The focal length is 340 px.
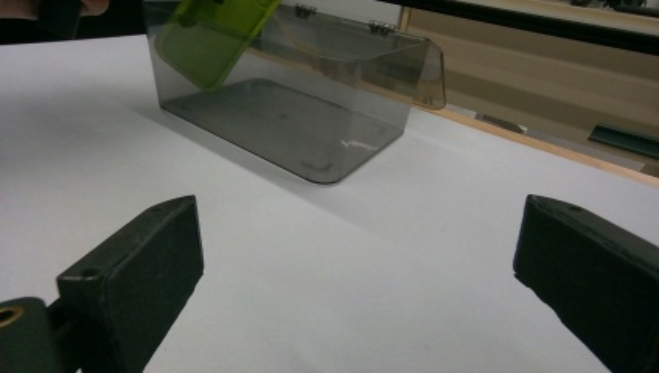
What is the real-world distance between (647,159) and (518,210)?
1.277 metres

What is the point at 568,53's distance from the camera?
3.736ft

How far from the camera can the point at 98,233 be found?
7.87 inches

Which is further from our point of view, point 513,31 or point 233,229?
point 513,31

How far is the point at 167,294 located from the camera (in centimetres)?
7.7

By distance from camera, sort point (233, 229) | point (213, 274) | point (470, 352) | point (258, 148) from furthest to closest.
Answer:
point (258, 148)
point (233, 229)
point (213, 274)
point (470, 352)

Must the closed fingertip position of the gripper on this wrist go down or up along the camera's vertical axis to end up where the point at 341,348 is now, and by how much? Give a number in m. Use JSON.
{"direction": "down", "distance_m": 0.071}

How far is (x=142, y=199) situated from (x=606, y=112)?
1.446 meters

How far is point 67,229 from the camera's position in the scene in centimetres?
20.0

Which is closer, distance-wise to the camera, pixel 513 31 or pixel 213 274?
pixel 213 274

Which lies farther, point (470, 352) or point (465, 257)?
point (465, 257)

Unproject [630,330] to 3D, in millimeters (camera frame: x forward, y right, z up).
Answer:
(63, 57, -27)

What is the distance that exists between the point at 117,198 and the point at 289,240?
12.2 cm

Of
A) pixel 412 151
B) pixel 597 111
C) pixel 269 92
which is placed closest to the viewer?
pixel 269 92

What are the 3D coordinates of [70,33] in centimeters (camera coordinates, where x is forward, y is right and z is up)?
(27.3, -21.0, 12.4)

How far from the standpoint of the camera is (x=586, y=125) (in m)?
1.207

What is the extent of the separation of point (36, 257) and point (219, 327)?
0.111m

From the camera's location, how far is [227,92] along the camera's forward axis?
0.920ft

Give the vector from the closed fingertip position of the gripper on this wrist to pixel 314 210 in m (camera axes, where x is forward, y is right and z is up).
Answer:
(0.132, -0.019, -0.011)

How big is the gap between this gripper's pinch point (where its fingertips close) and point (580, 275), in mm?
62

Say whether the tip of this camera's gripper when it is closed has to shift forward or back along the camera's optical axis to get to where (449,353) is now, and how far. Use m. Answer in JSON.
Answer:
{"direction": "forward", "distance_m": 0.052}

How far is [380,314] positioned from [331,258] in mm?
45

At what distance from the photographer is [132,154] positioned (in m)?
0.274

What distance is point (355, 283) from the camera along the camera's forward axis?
0.193 m

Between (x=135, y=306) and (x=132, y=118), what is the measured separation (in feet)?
1.032

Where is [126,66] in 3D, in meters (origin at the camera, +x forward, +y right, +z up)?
(0.447, -0.270, 0.160)

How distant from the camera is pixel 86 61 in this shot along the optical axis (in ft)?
1.452
